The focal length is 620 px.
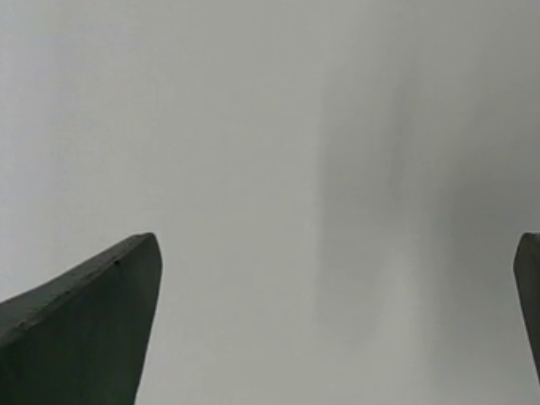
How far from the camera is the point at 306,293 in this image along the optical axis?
237 millimetres

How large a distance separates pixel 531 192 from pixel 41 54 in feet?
1.074

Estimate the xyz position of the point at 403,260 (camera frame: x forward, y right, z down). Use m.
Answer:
(0.204, 0.044, 0.019)

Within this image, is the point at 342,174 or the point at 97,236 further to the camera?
the point at 97,236

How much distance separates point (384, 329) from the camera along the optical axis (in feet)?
0.688

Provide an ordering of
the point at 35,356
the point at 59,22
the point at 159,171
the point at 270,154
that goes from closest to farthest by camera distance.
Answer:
1. the point at 35,356
2. the point at 270,154
3. the point at 159,171
4. the point at 59,22

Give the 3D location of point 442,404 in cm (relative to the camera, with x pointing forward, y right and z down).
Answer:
(19.2, 5.5, 6.5)

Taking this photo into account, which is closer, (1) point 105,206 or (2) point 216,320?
(2) point 216,320

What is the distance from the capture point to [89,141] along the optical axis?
35.5 cm

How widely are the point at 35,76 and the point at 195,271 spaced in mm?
198

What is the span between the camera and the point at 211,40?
0.275m

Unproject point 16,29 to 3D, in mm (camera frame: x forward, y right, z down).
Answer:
(424, -169, -117)

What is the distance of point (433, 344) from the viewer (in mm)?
195

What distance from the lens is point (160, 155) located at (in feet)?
0.999

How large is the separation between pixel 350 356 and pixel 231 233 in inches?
3.13

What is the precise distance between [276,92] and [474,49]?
0.087 m

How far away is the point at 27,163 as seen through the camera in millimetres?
417

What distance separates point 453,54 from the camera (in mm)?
187

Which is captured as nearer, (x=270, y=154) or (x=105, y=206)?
(x=270, y=154)

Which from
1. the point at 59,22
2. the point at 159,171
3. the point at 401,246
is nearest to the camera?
the point at 401,246

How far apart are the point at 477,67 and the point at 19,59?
0.337 meters

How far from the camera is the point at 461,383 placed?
0.188 meters

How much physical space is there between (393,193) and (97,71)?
0.209m
